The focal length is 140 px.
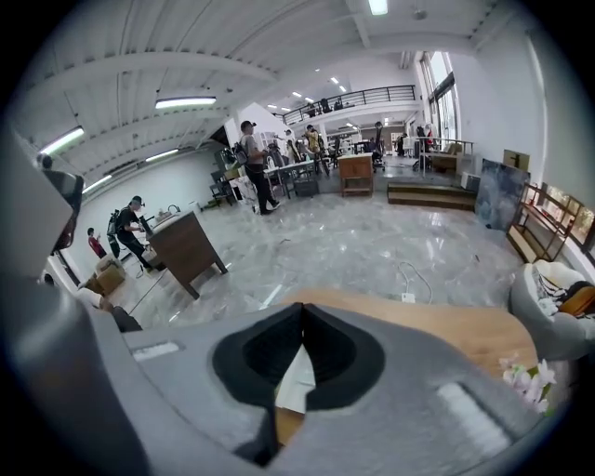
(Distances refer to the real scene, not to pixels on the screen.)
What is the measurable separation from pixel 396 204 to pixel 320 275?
180.8cm

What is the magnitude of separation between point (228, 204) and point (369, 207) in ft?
16.182

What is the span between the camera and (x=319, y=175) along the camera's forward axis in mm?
3749

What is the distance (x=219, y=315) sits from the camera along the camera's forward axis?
1.012 metres

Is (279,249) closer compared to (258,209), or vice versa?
(279,249)

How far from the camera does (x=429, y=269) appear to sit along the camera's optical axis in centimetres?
92.1

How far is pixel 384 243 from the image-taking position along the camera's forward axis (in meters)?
1.347

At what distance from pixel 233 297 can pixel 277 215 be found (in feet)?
5.987

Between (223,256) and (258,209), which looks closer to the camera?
(223,256)

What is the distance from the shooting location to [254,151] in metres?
2.206

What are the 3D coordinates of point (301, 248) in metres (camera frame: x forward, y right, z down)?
(1.603, 0.006, 0.168)

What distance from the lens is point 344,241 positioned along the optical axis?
1536mm

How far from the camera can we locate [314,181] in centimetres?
325.1

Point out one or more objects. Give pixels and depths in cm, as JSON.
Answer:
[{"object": "white plug", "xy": [408, 297], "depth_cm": 79.1}, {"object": "brown desk", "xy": [187, 245], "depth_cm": 109.5}]

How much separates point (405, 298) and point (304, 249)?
107.8 centimetres

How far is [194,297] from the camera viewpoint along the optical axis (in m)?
1.177

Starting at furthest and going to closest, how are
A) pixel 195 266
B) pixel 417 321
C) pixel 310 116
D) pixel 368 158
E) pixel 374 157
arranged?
pixel 310 116 > pixel 374 157 > pixel 368 158 > pixel 195 266 > pixel 417 321

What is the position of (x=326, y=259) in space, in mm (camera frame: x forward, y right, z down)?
(1348, 252, 253)
